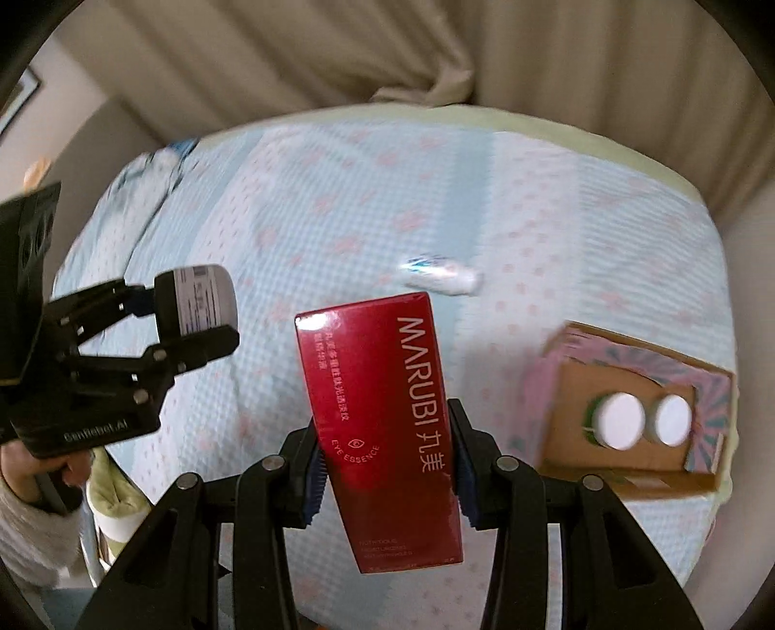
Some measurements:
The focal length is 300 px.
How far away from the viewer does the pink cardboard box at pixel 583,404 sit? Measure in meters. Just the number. 0.313
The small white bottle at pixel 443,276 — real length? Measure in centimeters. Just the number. 12.1
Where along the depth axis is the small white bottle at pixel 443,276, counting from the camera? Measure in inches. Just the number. 15.6
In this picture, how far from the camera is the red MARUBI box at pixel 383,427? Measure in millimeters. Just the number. 88
